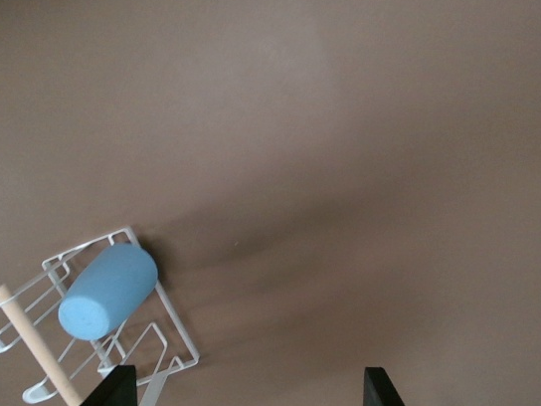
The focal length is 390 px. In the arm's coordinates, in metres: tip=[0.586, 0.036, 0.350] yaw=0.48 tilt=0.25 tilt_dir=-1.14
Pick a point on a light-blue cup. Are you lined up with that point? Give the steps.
Light-blue cup: pixel (107, 292)
Spot straight below the gripper: (271, 185)
Error right in the image ≈ -0.168 m
Error up in the image ≈ -0.077 m
Image right, in the arm's axes = (cos(yaw), sin(yaw)) = (cos(0.48), sin(0.48)) = (0.887, 0.462)
Image up, in the arm's axes = (-sin(yaw), cos(yaw)) = (-0.462, 0.887)
Move = error right × image right + error up × image up = -0.168 × (0.887, 0.462) + (-0.077) × (-0.462, 0.887) = (-0.113, -0.146) m
Goal = tip + move = (0.586, 0.036) + (-0.113, -0.146) = (0.473, -0.110) m
Distance to move = √((-0.113)² + (-0.146)²) = 0.185 m
Lined up (within 0.02 m)? 0.185 ≥ 0.02, so no
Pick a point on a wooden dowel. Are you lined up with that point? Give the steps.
Wooden dowel: pixel (39, 345)
Spot straight below the gripper: (271, 185)
Error right in the image ≈ -0.228 m
Error up in the image ≈ -0.118 m
Image right, in the arm's axes = (cos(yaw), sin(yaw)) = (cos(0.48), sin(0.48)) = (0.887, 0.462)
Image up, in the arm's axes = (-sin(yaw), cos(yaw)) = (-0.462, 0.887)
Move = error right × image right + error up × image up = -0.228 × (0.887, 0.462) + (-0.118) × (-0.462, 0.887) = (-0.148, -0.210) m
Goal = tip + move = (0.586, 0.036) + (-0.148, -0.210) = (0.438, -0.174) m
Distance to move = √((-0.148)² + (-0.210)²) = 0.257 m
Lined up (within 0.02 m)? 0.257 ≥ 0.02, so no
